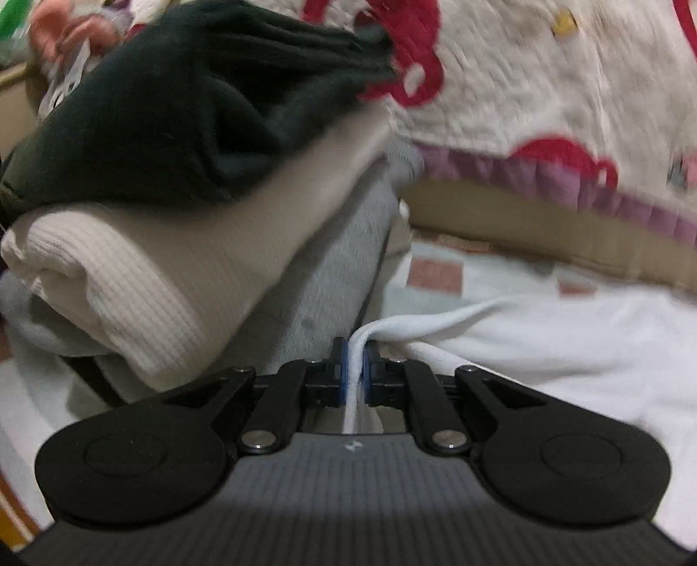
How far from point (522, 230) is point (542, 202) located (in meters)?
0.053

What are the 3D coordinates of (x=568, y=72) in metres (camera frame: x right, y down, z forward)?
(0.260, -0.238, 0.276)

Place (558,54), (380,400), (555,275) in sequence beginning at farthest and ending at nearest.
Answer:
1. (555,275)
2. (558,54)
3. (380,400)

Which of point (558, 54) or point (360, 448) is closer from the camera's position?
point (360, 448)

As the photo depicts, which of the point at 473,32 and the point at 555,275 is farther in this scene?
the point at 555,275

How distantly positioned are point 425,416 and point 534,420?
26mm

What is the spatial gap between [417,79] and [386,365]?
387 mm

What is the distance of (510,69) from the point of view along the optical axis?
12.21 inches

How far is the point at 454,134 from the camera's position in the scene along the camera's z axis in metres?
0.380

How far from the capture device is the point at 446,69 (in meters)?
0.344

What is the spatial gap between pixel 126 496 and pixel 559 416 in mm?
91

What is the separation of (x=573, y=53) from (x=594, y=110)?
7.6 centimetres

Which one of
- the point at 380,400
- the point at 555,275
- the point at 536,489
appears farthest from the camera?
the point at 555,275

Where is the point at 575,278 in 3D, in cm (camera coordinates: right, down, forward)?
(30.9, 1.2, 37.9)

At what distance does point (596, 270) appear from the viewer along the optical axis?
1.289 ft

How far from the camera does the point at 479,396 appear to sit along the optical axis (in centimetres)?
7.7

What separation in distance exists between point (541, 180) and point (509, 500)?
0.384 metres

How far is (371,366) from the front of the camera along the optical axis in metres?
0.110

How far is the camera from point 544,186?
335 millimetres

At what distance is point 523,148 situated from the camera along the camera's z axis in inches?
13.42

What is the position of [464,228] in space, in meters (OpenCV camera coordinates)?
(0.164, -0.060, 0.456)

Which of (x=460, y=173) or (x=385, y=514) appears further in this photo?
(x=460, y=173)

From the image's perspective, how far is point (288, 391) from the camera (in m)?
0.083
